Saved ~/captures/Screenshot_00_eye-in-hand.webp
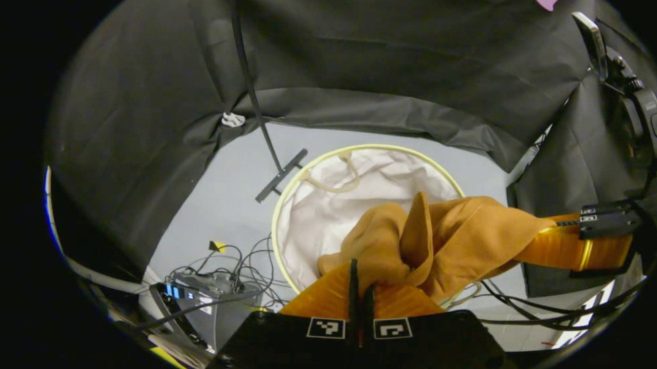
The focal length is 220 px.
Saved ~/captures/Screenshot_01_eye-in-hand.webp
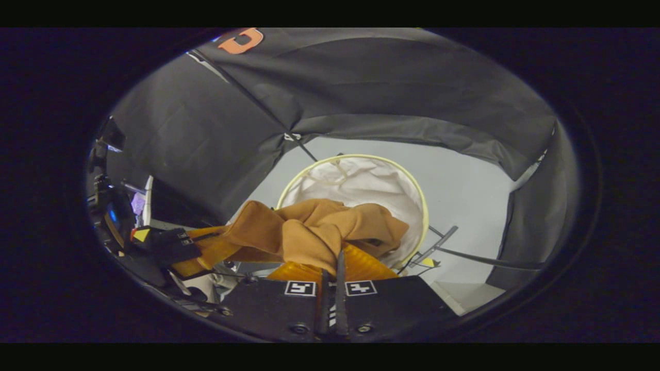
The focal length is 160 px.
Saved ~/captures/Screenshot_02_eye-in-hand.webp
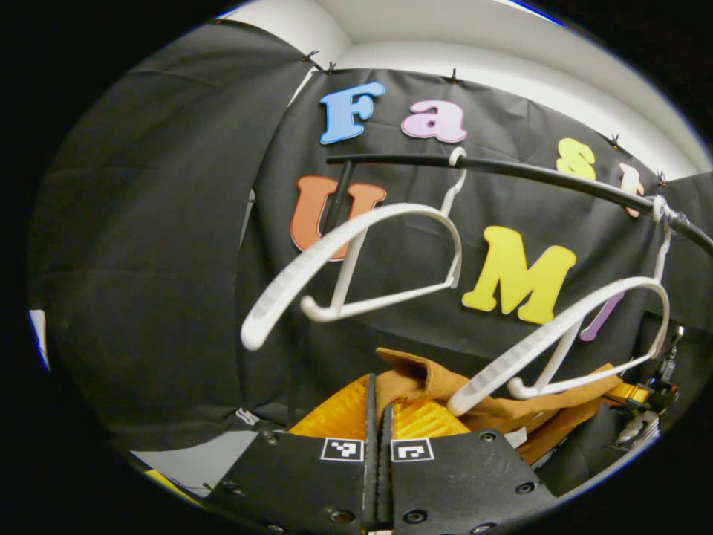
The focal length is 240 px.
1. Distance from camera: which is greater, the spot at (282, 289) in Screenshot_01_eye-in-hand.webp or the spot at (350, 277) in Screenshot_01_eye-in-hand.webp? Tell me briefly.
My answer is the spot at (350, 277) in Screenshot_01_eye-in-hand.webp.
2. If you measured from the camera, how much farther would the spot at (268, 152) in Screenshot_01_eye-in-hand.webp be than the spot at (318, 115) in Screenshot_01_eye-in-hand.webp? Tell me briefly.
by 297 mm
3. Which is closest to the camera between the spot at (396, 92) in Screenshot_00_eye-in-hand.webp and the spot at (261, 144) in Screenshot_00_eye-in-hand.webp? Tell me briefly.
the spot at (396, 92) in Screenshot_00_eye-in-hand.webp
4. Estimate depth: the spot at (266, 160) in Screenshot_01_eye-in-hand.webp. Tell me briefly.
The spot at (266, 160) in Screenshot_01_eye-in-hand.webp sits about 1172 mm away.
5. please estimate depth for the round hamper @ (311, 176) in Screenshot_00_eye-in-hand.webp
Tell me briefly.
Depth: 412 mm.
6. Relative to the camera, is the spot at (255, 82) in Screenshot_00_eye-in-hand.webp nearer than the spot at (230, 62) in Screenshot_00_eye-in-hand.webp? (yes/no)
No
